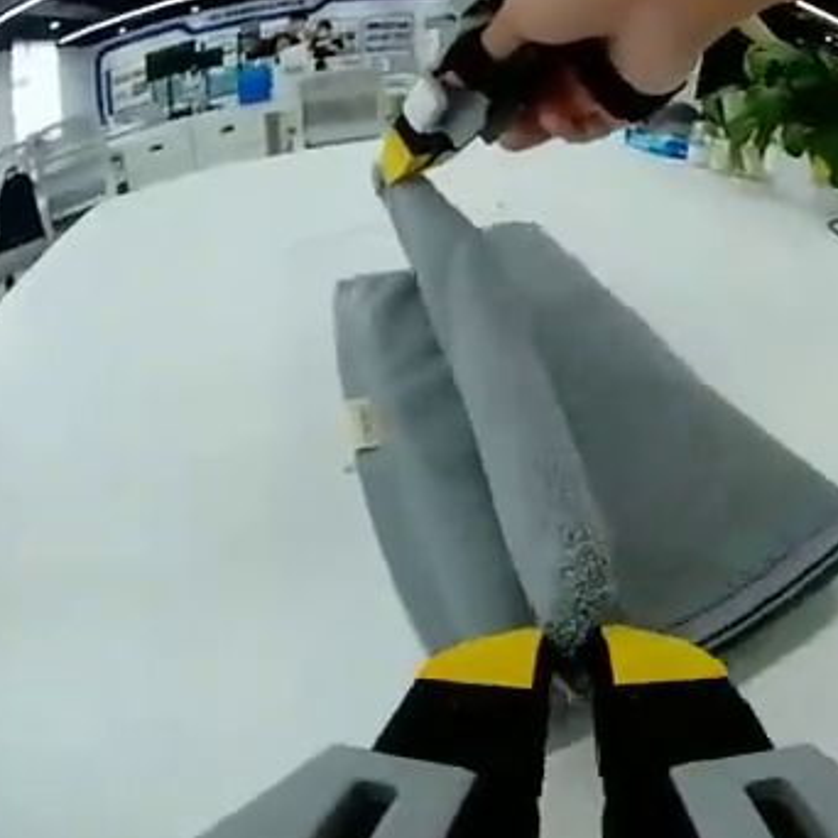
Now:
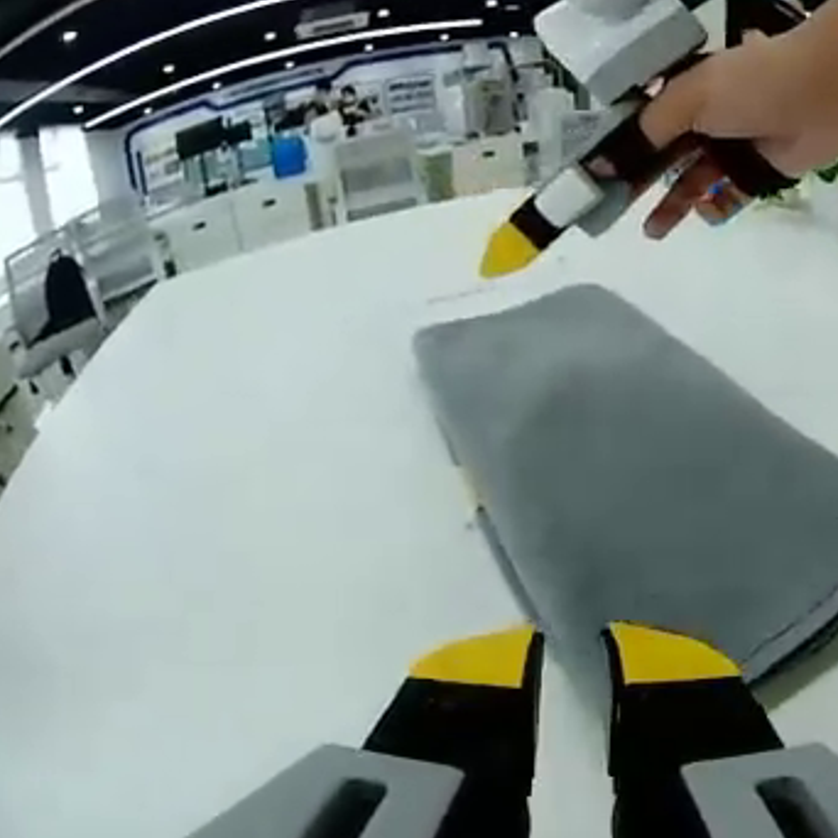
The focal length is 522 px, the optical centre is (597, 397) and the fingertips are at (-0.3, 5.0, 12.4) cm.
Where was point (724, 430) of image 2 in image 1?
[651, 390]
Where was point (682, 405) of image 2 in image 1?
[609, 359]
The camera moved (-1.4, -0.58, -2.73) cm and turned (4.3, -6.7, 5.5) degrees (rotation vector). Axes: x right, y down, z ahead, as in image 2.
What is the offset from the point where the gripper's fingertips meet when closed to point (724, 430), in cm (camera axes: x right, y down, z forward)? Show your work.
In image 1: (651, 390)
Lens distortion: too large to triangulate
Depth by eye ≈ 30.4 cm
Right of the camera = (x - centre x) · depth / focal length = (724 - 597) · 30.4 / 522 = 7.4 cm
Down from the camera = (y - centre y) · depth / focal length = (430 - 397) · 30.4 / 522 = 1.9 cm
Offset = (right, down, depth) - fingertips = (7.4, 1.9, 30.4) - (-0.3, 5.0, 12.4) = (7.7, -3.1, 18.0) cm
Would closing now pinch that exact spot? no
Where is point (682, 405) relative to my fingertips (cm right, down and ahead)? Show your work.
In image 1: (609, 359)
Lens distortion: too large to triangulate
Depth by eye ≈ 33.3 cm
Right of the camera = (x - centre x) · depth / focal length = (682 - 597) · 33.3 / 522 = 5.4 cm
Down from the camera = (y - centre y) · depth / focal length = (405 - 397) · 33.3 / 522 = 0.5 cm
Offset = (right, down, depth) - fingertips = (5.4, 0.5, 33.3) - (-0.3, 5.0, 12.4) = (5.7, -4.5, 20.9) cm
Would closing now pinch that exact spot? no
